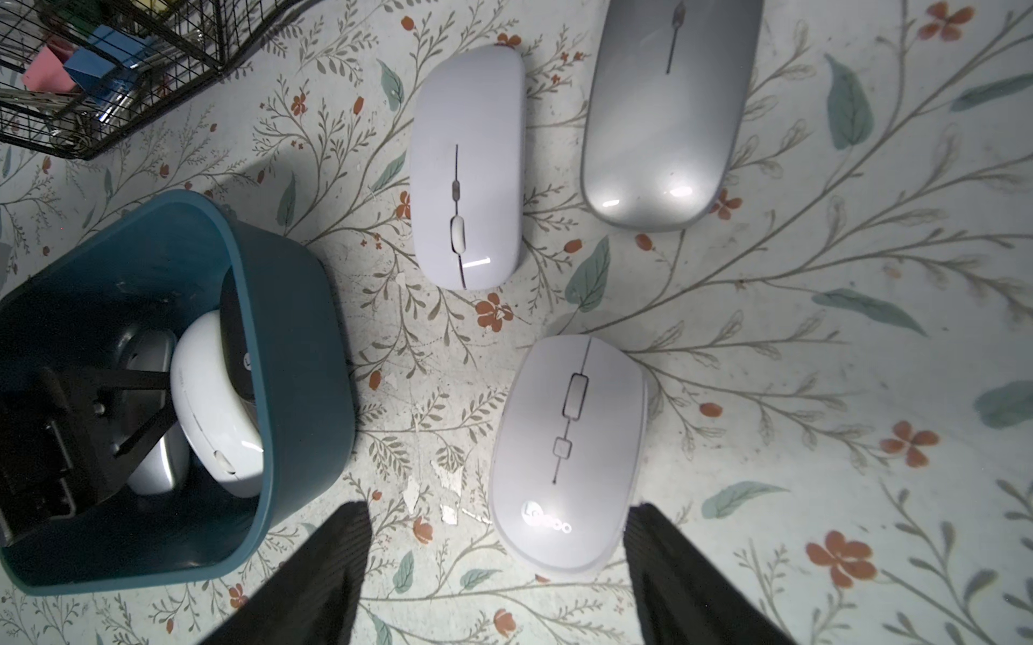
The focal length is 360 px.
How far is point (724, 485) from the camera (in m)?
0.151
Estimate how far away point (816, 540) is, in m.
0.140
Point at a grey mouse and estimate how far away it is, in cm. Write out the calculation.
Pixel: (676, 48)
Endpoints: (591, 95), (739, 122)
Size in the image = √((739 − 591)² + (122 − 95)²) = 150 px
Physical size ≈ 5.7 cm
Distance from the camera = focal length × physical size ÷ size in the image = 360 × 5.7 ÷ 150 = 13.7 cm
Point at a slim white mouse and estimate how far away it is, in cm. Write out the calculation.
Pixel: (572, 431)
Endpoints: (496, 442), (637, 471)
Size in the image = √((637 − 496)² + (471 − 442)²) = 144 px
Physical size ≈ 5.8 cm
Distance from the camera = focal length × physical size ÷ size in the image = 360 × 5.8 ÷ 144 = 14.5 cm
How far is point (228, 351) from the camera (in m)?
0.207
